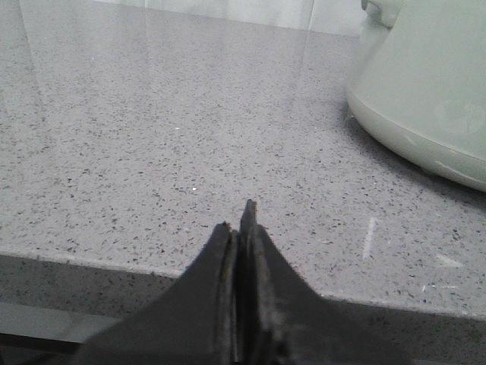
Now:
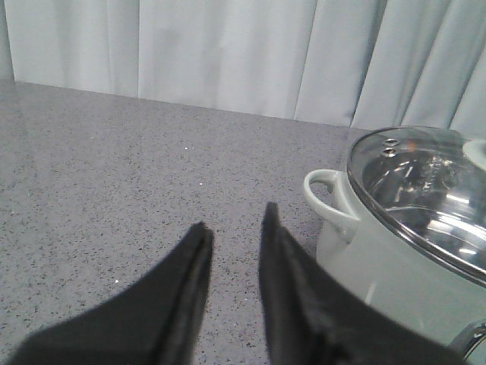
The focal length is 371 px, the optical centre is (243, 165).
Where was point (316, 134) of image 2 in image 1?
[333, 40]
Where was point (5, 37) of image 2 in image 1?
out of view
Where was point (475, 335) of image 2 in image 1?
out of view
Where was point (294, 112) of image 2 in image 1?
[309, 20]
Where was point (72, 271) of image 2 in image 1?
[81, 100]
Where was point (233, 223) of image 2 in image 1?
[252, 85]
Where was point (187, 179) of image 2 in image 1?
[200, 57]
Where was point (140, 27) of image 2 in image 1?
out of view
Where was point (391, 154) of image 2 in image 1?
out of view
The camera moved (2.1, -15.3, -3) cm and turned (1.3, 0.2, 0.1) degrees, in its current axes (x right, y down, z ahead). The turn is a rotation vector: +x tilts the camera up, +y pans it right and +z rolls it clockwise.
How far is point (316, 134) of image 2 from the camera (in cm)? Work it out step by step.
Match in image 1: (333, 40)
Lens distortion: small
With the camera's turn undone = (333, 40) rotated by (-1.3, -0.2, -0.1) degrees = (331, 49)
Parallax in y = 49 - 134 = -85 px
Pixels from centre = 49 - 165 = -116 px
Depth = (focal length * move down - pixels from centre * move ahead) / parallax = (371 * (-15.3) - (-116) * (-3)) / (-85) = (-5676.3 - 348) / (-85) = -6024.3 / (-85) = 70.9 cm
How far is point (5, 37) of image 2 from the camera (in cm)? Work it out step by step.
Match in image 1: out of view, so can't triangulate
Depth: about 74.3 cm
